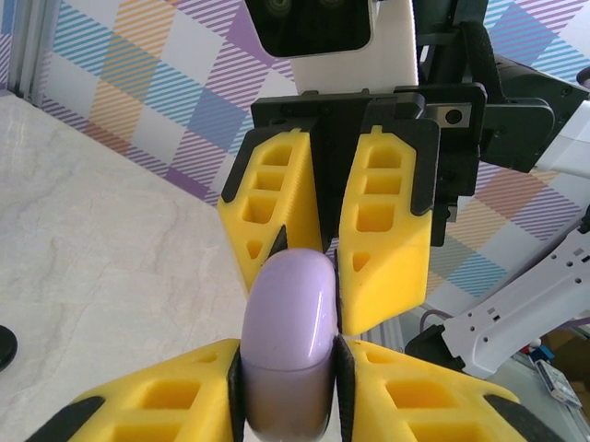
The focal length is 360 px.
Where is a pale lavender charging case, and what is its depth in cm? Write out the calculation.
Pixel: (289, 331)
Edge pixels: (241, 341), (331, 349)
Apparent size = sqrt((331 - 241)**2 + (349 - 341)**2) = 90 px
Real size ~ 1.9 cm
Depth = focal length * real size / apparent size = 360 * 1.9 / 90 = 7.6 cm
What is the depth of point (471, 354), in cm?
42.6
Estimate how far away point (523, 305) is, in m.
0.406
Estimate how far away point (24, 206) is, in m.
0.452
